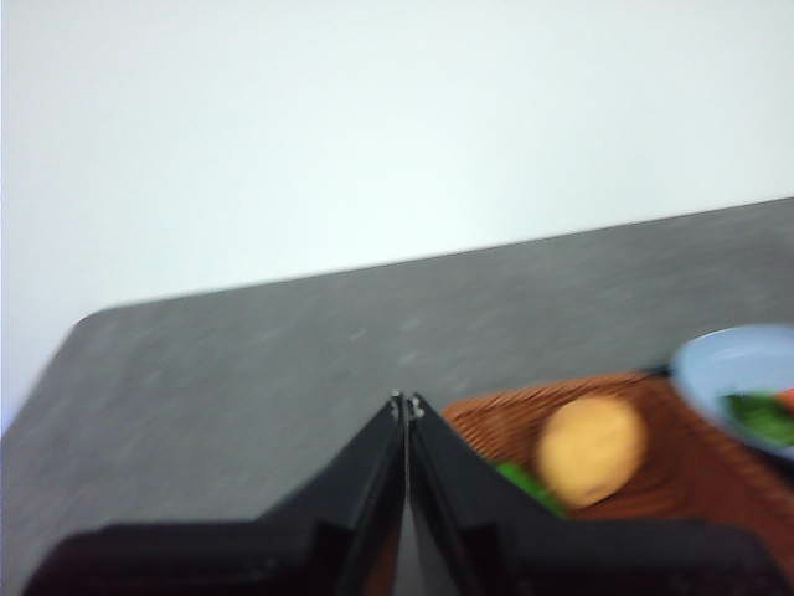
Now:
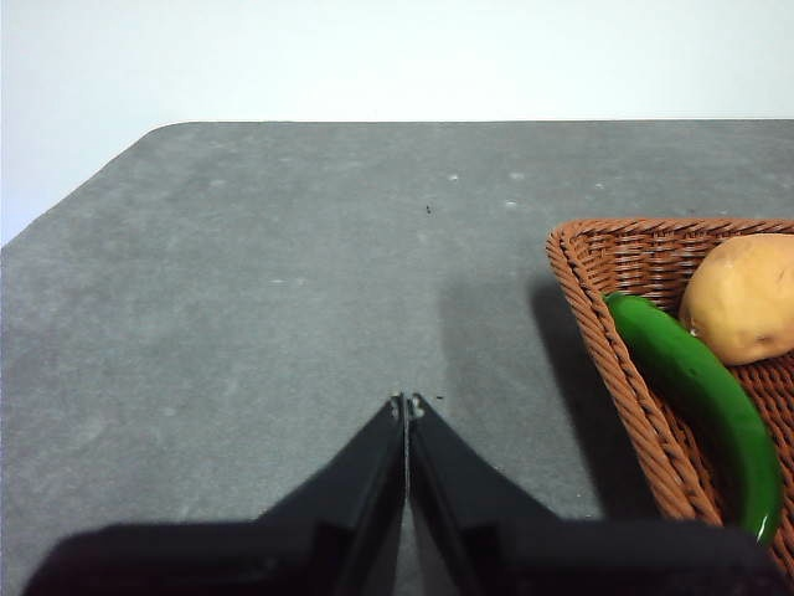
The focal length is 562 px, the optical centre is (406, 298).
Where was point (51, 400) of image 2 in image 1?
out of view
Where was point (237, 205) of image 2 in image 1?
[172, 403]
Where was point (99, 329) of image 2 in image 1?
hidden
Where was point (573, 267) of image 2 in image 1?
hidden
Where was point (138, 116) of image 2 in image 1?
[58, 312]
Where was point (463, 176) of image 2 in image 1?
[365, 334]
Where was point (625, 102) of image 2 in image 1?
[489, 232]
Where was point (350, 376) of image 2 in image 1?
hidden
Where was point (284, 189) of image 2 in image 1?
[211, 376]
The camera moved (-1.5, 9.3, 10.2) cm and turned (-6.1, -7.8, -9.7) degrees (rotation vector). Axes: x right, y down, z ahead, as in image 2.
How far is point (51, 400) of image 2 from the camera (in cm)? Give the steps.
In image 1: out of view, so can't triangulate
Depth ≈ 30.2 cm
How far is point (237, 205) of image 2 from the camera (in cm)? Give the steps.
In image 1: (172, 403)
Lens distortion: small
Without the rotation = (172, 403) rotated by (6.1, 7.8, 9.7) degrees = (251, 307)
Parallax in y = 307 - 205 = 102 px
Pixels from centre = 307 - 298 = 9 px
Depth = (focal length · move down - pixels from centre · move ahead) / parallax = (562 · 9.3 - 9 · 10.2) / 102 = (5226.6 - 91.8) / 102 = 5134.8 / 102 = 50.3 cm
